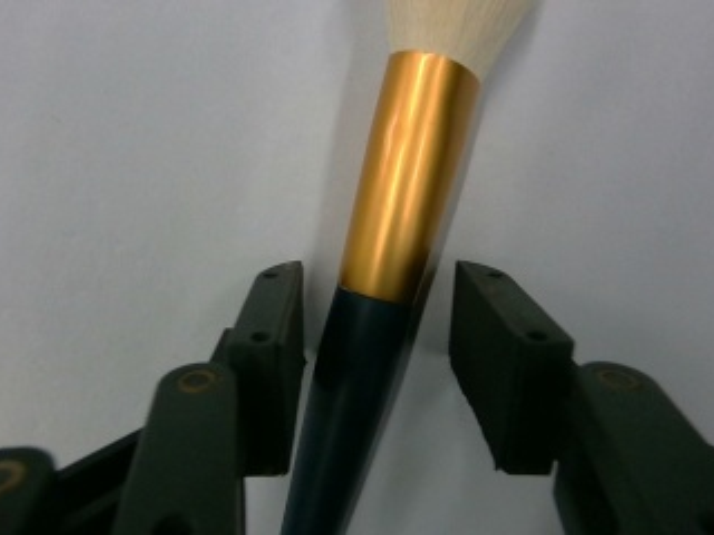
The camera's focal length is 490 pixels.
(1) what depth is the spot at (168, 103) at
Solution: Somewhere near 0.11 m.
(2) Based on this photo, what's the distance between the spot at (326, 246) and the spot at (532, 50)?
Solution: It comes to 0.06 m.
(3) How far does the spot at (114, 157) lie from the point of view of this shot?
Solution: I'd estimate 0.11 m.
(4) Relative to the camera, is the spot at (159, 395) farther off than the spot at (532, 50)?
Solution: Nope
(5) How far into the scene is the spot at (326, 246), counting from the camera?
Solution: Approximately 0.11 m.
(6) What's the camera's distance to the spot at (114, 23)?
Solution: I'd estimate 0.11 m.
